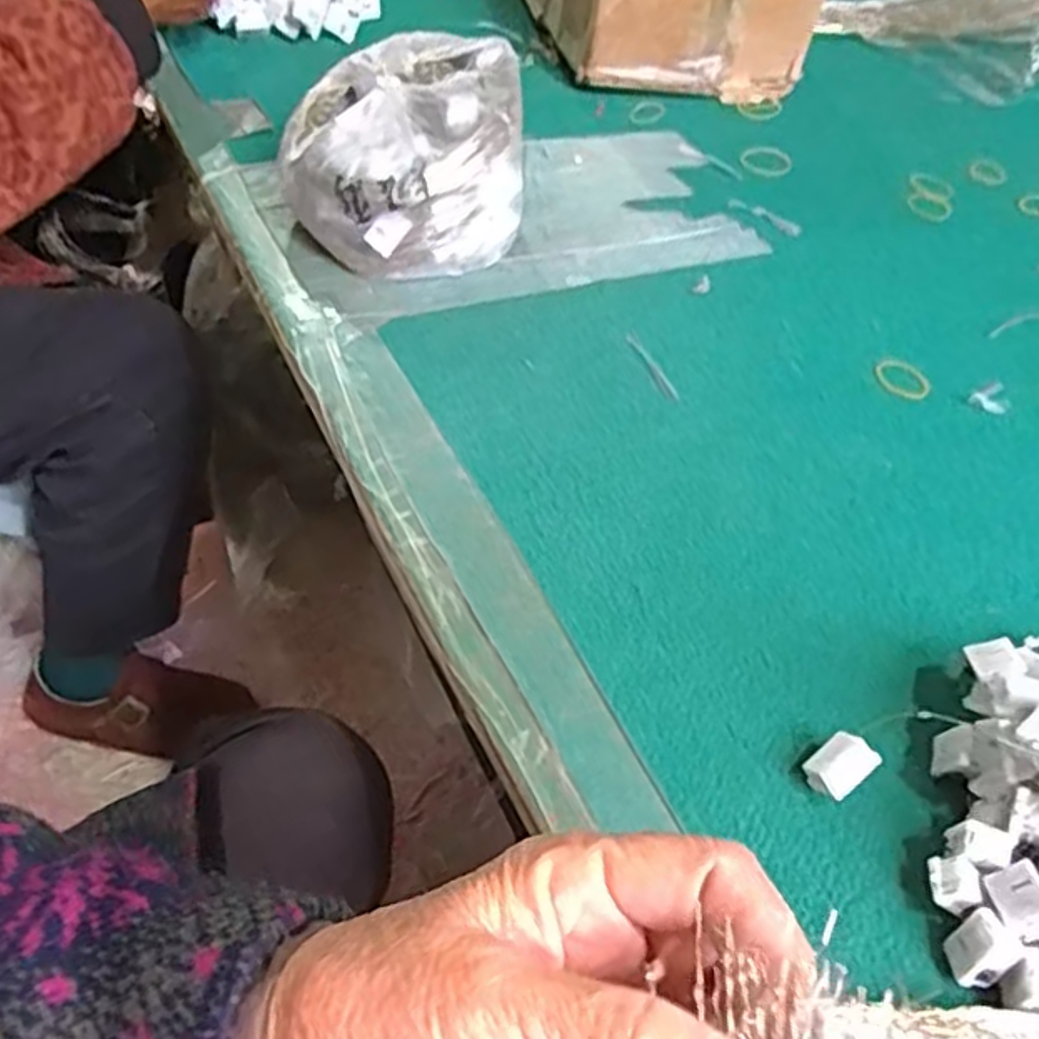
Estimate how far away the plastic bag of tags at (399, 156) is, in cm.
62.2
